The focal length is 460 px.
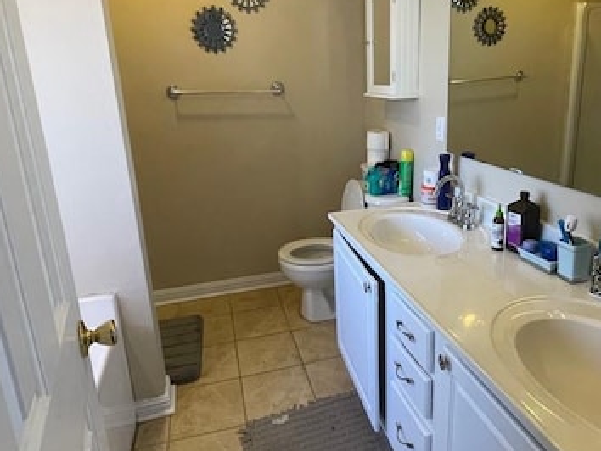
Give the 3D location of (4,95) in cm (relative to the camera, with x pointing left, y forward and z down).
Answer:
(38, 61, -17)

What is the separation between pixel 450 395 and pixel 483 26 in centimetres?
126

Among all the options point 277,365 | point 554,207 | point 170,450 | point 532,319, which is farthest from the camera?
point 277,365

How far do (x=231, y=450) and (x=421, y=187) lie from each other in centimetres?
133

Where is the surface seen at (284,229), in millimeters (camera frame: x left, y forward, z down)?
(91, 3046, 16)

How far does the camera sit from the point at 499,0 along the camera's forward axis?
1.48 metres

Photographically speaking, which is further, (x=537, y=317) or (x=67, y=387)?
(x=537, y=317)

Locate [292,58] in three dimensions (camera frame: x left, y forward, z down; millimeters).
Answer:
(34, 2680, -1011)

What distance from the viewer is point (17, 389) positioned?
0.53m

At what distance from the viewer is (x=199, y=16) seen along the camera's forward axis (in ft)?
8.20

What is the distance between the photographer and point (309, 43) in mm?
2672

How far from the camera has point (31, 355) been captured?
0.59 m

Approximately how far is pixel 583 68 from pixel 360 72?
5.69 feet

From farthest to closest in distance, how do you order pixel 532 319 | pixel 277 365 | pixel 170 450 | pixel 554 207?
pixel 277 365 > pixel 170 450 > pixel 554 207 > pixel 532 319

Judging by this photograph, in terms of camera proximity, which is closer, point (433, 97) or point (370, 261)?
point (370, 261)

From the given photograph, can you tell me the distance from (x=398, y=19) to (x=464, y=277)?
1.25m

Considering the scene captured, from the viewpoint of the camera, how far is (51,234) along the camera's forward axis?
2.55 ft

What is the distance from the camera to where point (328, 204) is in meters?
3.06

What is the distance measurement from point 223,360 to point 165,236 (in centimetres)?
90

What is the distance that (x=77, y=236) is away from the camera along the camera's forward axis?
1767 mm

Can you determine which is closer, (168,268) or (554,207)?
(554,207)

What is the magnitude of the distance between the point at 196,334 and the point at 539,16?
2.20 metres

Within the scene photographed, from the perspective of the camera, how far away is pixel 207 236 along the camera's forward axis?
2.94 metres
